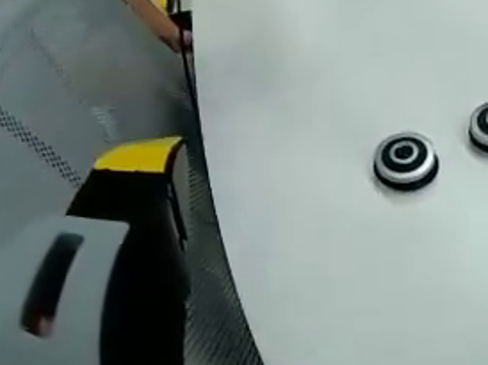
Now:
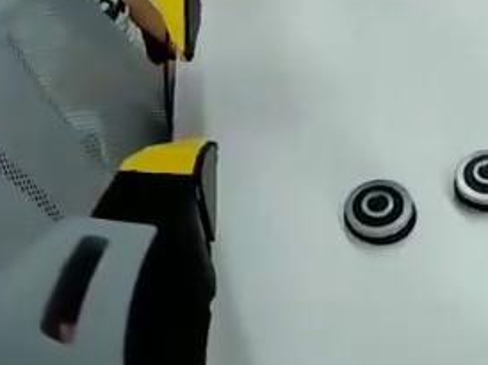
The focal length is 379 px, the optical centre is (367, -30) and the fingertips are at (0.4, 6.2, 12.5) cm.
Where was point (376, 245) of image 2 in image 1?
[402, 191]
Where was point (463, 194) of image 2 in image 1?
[478, 139]
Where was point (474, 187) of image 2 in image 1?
[487, 132]
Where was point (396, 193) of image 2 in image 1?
[419, 142]
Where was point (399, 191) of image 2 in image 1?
[423, 140]
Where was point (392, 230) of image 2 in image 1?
[417, 176]
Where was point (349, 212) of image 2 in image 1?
[379, 161]
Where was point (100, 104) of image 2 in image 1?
[122, 89]
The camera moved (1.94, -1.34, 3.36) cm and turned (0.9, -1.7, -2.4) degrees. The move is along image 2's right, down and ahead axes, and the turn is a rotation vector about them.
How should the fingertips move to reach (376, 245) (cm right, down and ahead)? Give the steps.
In image 1: (402, 191)
Lens distortion: too large to triangulate
Depth: about 18.7 cm
Right of the camera: about 0.5 cm
Down from the camera: about 16.8 cm
From the fingertips = (right, down, depth) - fingertips = (0.5, 16.8, 18.7) - (0.4, 6.2, 12.5) = (0.1, 10.6, 6.2) cm
Would closing now pinch that exact spot? no
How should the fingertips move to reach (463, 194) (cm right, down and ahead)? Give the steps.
In image 1: (478, 139)
Lens distortion: too large to triangulate
Depth: about 19.7 cm
Right of the camera: about 5.9 cm
Down from the camera: about 13.7 cm
From the fingertips = (right, down, depth) - fingertips = (5.9, 13.7, 19.7) - (0.4, 6.2, 12.5) = (5.5, 7.5, 7.2) cm
Would closing now pinch that exact spot? no
